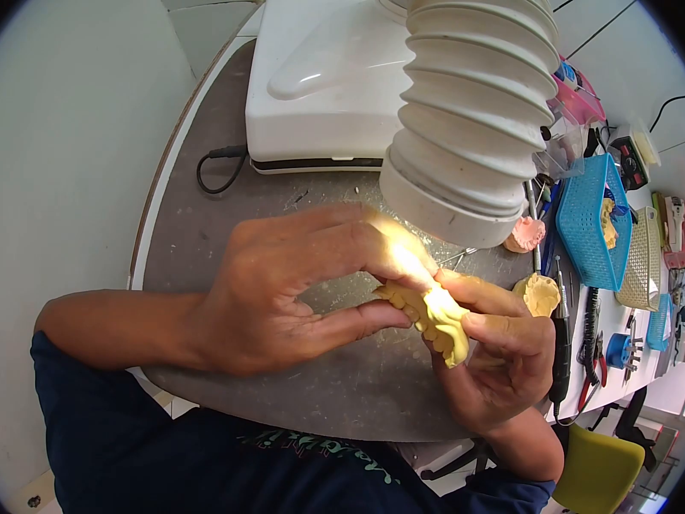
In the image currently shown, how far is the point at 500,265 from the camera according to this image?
0.22m

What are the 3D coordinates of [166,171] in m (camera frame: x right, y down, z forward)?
(-0.160, -0.081, 0.192)

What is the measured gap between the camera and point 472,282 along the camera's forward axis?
4.71 inches

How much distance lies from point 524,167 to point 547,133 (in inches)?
11.12

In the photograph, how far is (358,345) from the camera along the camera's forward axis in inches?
7.92

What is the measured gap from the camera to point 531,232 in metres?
0.21

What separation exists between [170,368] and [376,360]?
0.594ft

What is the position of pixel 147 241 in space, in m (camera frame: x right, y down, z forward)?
(-0.170, -0.016, 0.184)

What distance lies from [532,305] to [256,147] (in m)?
0.28

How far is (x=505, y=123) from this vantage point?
57 mm

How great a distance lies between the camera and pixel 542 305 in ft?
0.69

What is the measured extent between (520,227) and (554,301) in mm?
86

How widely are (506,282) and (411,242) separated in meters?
0.17

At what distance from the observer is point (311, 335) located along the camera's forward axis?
122mm

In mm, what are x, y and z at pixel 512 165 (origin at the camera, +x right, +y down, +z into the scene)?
(53, -29, 66)

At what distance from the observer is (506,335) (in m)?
0.10

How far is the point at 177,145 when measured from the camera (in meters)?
0.19
